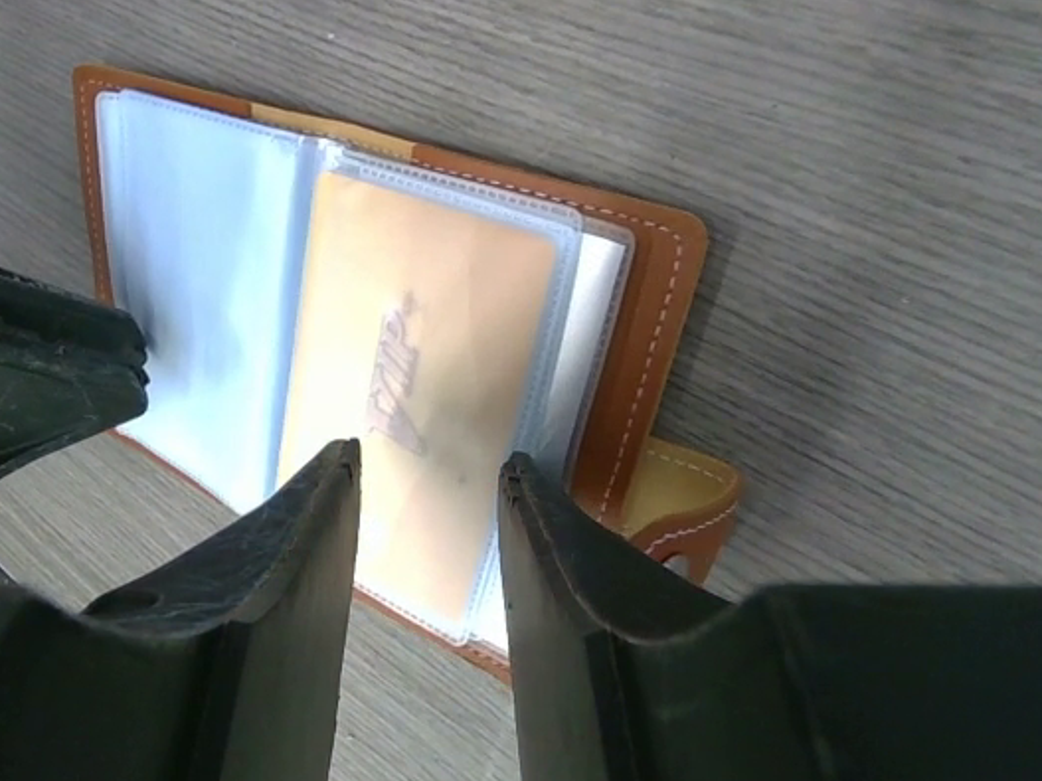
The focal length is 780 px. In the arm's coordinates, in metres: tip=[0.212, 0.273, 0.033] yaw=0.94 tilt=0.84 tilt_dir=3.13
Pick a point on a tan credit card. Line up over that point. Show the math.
Tan credit card: at (422, 291)
Spot straight below the gripper: (453, 450)
Error right in the picture: about -0.006 m
Error up in the picture: about 0.032 m
Picture right, in the arm's axes = (cos(yaw), sin(yaw)) = (cos(0.94), sin(0.94)) = (0.590, 0.808)
Picture up, in the arm's axes = (-sin(yaw), cos(yaw)) = (-0.808, 0.590)
Move = error right * picture right + error up * picture up = -0.006 * (0.590, 0.808) + 0.032 * (-0.808, 0.590) = (-0.029, 0.014) m
Goal = tip + move = (0.212, 0.273) + (-0.029, 0.014) = (0.183, 0.287) m
Distance to move = sqrt((-0.029)^2 + 0.014^2) = 0.032 m
Lined up before moving (within 0.02 m)? 0.032 >= 0.02, so no
